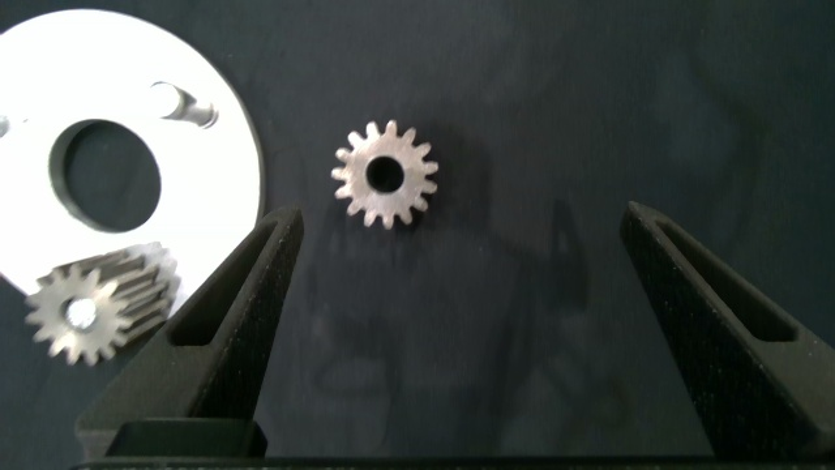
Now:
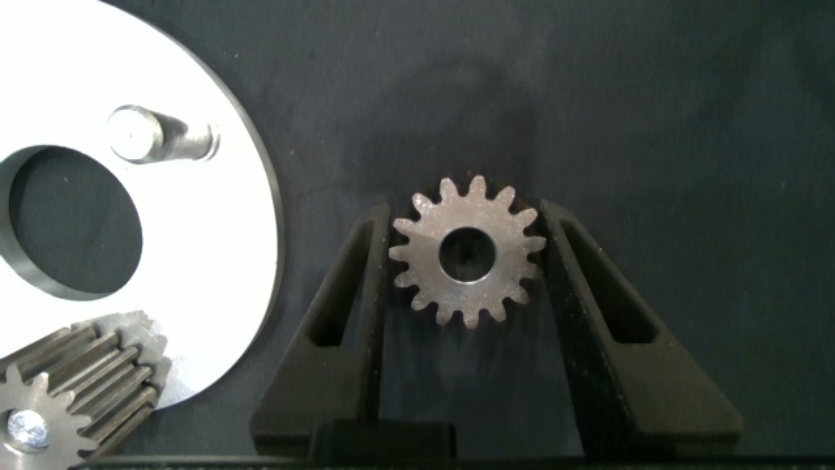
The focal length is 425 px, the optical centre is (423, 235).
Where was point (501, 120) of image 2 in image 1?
[414, 96]
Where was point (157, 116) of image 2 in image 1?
[179, 89]
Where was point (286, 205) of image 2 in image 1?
[266, 160]
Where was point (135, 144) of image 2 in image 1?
[165, 106]
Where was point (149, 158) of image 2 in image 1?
[173, 115]
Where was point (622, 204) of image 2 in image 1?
[502, 152]
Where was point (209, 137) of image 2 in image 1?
[210, 110]
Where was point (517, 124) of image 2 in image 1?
[425, 98]
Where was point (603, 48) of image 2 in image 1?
[479, 46]
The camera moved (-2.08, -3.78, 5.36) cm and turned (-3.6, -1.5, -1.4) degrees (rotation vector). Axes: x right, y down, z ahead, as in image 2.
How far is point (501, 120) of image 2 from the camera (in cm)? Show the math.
In image 1: (414, 96)
Lens distortion: small
With the camera's turn undone = (414, 96) rotated by (3.6, 1.5, 1.4) degrees = (429, 66)
Disparity in x = 429 - 501 = -72 px
Pixels from centre = 429 - 423 = 6 px
Depth = (focal length · move right - pixels from centre · move ahead) / disparity = (425 · (-2.08) - 6 · 5.36) / (-72) = (-884 - 32.16) / (-72) = -916.16 / (-72) = 12.7 cm
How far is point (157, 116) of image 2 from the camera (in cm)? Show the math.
In image 1: (179, 89)
Lens distortion: small
With the camera's turn undone = (179, 89) rotated by (3.6, 1.5, 1.4) degrees = (192, 55)
Disparity in y = 55 - 116 = -61 px
Pixels from centre = 55 - 235 = -180 px
Depth = (focal length · move down - pixels from centre · move ahead) / disparity = (425 · (-3.78) - (-180) · 5.36) / (-61) = (-1606.5 - (-964.8)) / (-61) = -641.7 / (-61) = 10.5 cm
